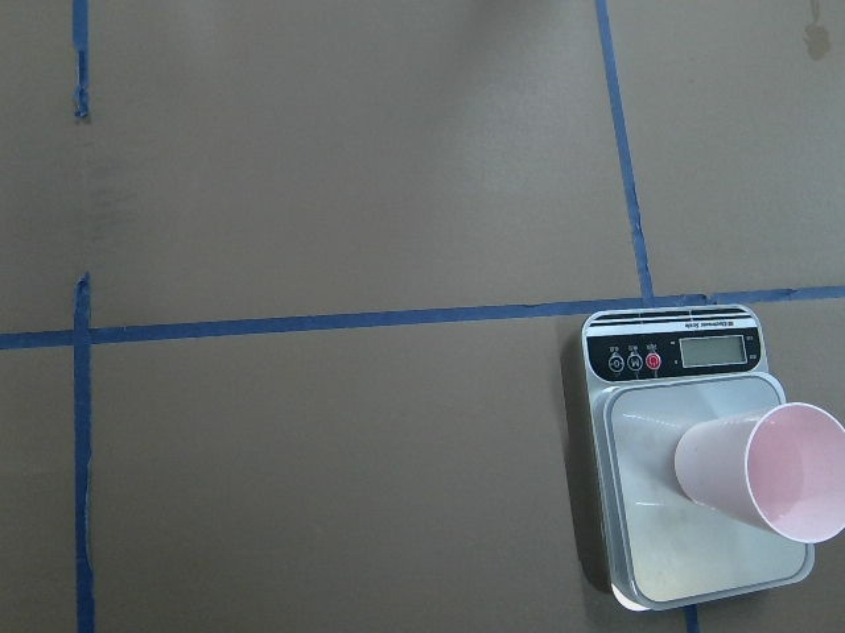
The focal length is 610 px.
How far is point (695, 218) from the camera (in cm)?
49.4
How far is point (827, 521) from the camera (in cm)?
35.2
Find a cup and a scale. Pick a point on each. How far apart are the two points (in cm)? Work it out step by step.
Cup: pixel (767, 467), depth ≈ 39.7 cm
Scale: pixel (650, 375), depth ≈ 44.3 cm
Difference across the image ≈ 8.2 cm
Depth difference = 44.3 − 39.7 = 4.6 cm
Total distance = √(difference across the image² + depth difference²) = √(8.2² + 4.6²) = 9.4 cm
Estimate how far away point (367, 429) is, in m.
0.417
